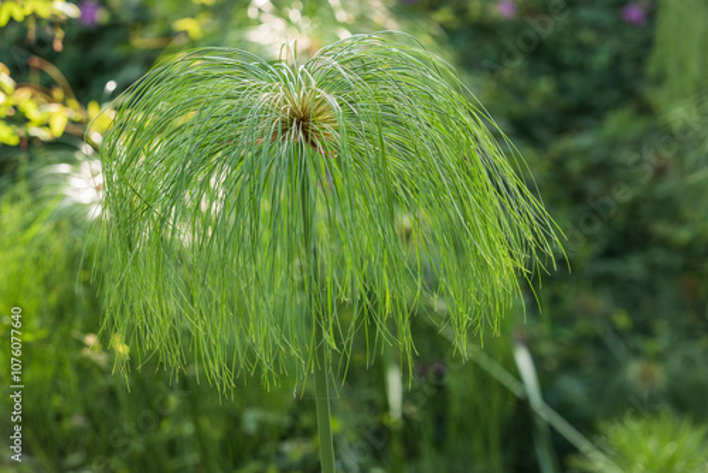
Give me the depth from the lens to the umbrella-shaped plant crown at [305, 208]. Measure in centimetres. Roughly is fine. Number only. 104
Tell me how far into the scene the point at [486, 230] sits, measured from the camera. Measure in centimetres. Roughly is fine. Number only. 108
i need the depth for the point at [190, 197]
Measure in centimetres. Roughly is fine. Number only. 103
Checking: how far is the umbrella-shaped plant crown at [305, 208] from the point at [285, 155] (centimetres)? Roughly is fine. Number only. 7
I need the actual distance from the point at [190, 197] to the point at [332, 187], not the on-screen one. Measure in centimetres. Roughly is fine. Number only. 14
